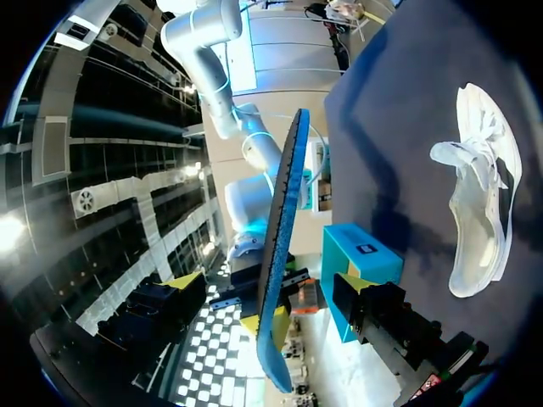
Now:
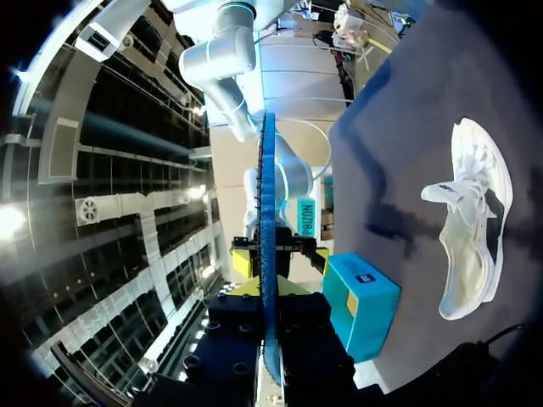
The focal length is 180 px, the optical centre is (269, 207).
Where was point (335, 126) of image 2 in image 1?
[329, 97]
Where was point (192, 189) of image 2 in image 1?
[187, 167]
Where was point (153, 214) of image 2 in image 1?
[150, 196]
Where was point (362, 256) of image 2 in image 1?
[362, 226]
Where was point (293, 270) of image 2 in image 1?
[293, 242]
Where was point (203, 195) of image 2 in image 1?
[198, 172]
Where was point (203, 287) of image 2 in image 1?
[204, 264]
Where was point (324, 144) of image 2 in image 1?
[319, 114]
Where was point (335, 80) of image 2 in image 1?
[329, 51]
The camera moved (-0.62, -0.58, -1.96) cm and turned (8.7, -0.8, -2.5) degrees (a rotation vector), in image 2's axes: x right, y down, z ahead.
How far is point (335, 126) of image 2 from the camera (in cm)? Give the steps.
Same point in image 1: (329, 97)
Lens distortion: too large to triangulate
Depth ≈ 85.0 cm
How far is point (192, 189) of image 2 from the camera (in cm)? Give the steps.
Same point in image 1: (187, 167)
Lens distortion: too large to triangulate
Depth ≈ 687.7 cm
